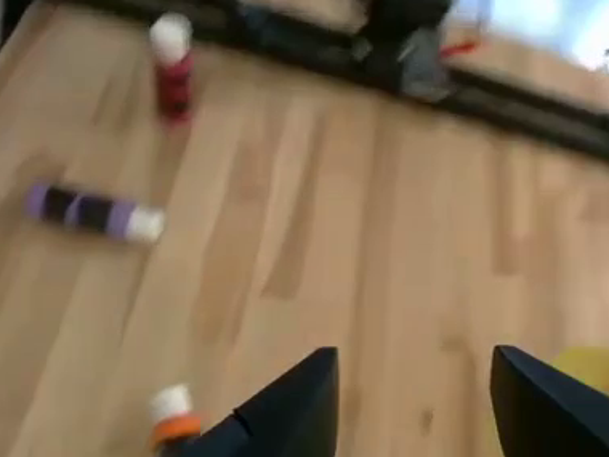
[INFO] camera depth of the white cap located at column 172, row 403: 37.5cm
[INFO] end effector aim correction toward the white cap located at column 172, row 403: 15.8cm to the left / 15.7cm down
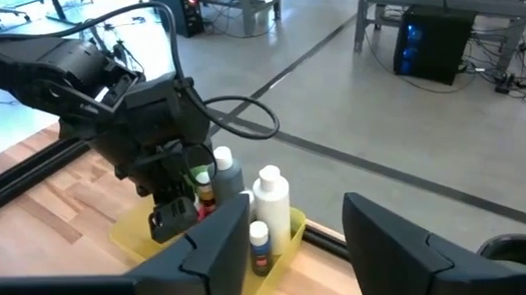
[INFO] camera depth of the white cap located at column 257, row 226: 44.4cm
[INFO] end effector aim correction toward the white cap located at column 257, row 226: 3.2cm to the left / 19.3cm down
